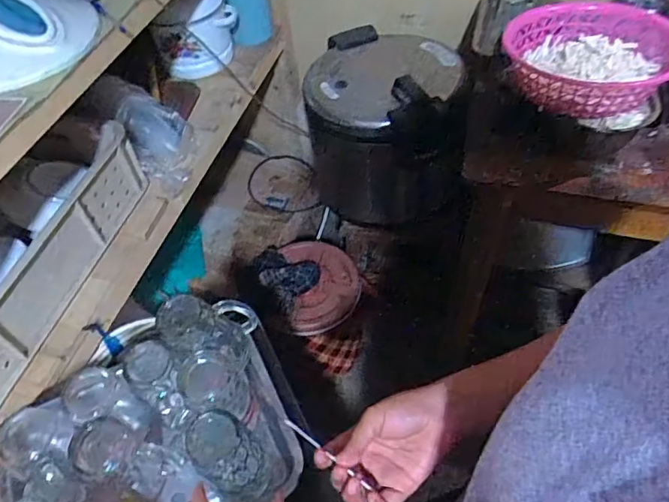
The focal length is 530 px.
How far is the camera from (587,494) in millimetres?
257

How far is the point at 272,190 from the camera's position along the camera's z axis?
1754 mm

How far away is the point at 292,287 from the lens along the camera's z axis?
1327mm

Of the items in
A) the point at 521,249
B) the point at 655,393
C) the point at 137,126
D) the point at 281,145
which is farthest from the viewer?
the point at 281,145

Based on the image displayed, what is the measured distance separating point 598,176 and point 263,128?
1.196m

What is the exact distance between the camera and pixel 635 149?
3.178ft

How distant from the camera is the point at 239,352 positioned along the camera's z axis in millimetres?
699

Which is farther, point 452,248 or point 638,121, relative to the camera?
point 452,248

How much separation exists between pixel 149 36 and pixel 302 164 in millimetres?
714

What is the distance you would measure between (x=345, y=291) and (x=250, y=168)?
640 mm

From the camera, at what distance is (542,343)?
0.507 meters

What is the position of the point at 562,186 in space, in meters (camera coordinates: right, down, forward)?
(0.388, -0.110, 0.922)

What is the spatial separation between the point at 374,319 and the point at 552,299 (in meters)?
0.496

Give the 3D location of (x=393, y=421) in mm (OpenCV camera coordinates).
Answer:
(51, 151, 471)

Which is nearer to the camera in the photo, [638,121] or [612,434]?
[612,434]

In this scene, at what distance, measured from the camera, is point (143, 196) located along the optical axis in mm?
1003

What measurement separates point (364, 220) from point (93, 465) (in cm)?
94.3

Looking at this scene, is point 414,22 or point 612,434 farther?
point 414,22

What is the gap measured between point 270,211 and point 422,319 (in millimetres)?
583

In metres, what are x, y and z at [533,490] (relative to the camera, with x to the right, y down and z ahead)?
(0.105, 0.126, 0.285)

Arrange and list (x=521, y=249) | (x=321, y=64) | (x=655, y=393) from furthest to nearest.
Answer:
1. (x=521, y=249)
2. (x=321, y=64)
3. (x=655, y=393)

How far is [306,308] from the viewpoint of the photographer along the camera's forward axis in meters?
1.329

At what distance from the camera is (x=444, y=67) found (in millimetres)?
1228
